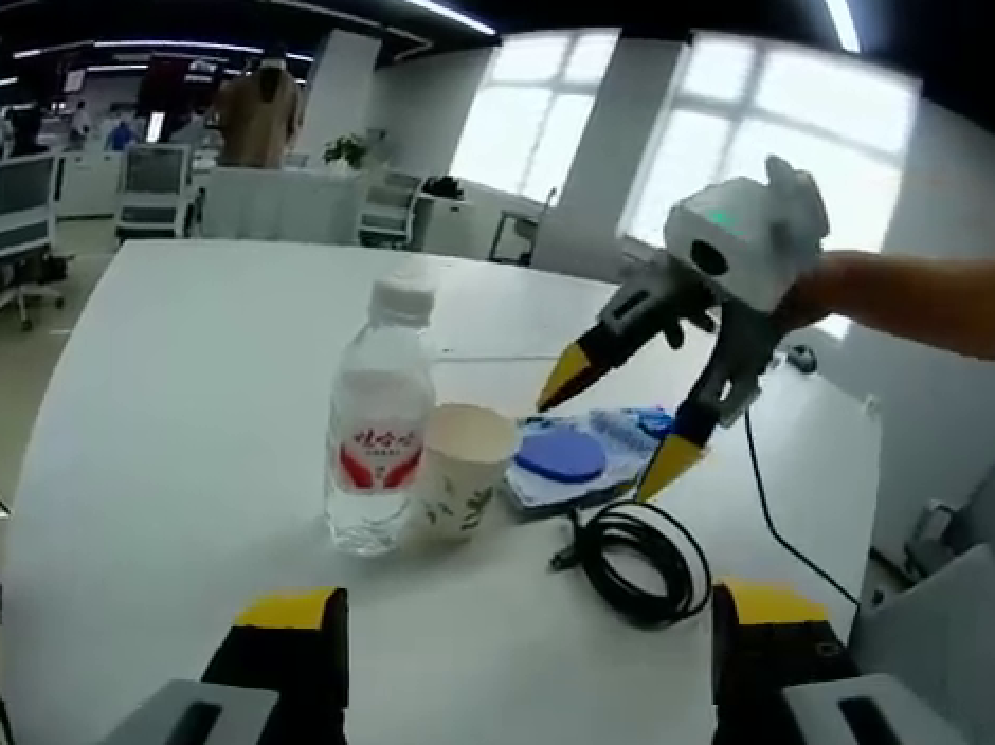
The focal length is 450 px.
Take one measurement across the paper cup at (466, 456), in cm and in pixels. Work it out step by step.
Actual size ≈ 10.0 cm
Opposite edges: (443, 539), (480, 407)
Size in the image = √((480 − 443)² + (539 − 407)²) = 137 px
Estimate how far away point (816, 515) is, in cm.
52.1
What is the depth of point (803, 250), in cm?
18.4
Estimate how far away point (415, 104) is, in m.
4.655
